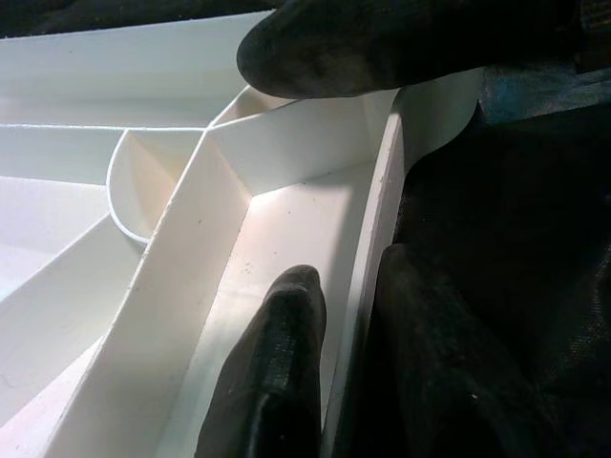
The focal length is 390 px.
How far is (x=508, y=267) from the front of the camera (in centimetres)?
10.1

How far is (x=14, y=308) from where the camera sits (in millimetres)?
120

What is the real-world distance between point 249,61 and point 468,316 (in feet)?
0.29

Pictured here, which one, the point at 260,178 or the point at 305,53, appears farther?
the point at 260,178

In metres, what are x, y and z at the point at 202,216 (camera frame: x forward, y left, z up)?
(0.134, 0.036, 0.004)

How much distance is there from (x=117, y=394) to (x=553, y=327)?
10.5 cm

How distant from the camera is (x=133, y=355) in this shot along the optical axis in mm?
102

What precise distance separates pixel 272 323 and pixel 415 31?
67 mm

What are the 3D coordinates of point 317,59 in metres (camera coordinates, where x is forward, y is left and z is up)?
(0.098, -0.002, 0.042)

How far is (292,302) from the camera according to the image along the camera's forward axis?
7.6 cm

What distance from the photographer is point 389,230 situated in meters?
0.11

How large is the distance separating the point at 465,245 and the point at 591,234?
0.099ft

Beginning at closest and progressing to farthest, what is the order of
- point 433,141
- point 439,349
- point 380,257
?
point 439,349 → point 380,257 → point 433,141

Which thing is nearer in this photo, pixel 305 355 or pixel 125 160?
pixel 305 355

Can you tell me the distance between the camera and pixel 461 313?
0.07m

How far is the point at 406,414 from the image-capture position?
0.07 meters

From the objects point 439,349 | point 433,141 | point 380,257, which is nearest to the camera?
point 439,349

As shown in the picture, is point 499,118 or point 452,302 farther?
point 499,118

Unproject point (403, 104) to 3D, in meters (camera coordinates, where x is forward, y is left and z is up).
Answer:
(0.112, -0.027, 0.035)

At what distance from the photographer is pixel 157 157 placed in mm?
155

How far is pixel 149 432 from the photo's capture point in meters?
0.10

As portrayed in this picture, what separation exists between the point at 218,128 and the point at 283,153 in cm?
2.5

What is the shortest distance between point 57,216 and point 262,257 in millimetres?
115
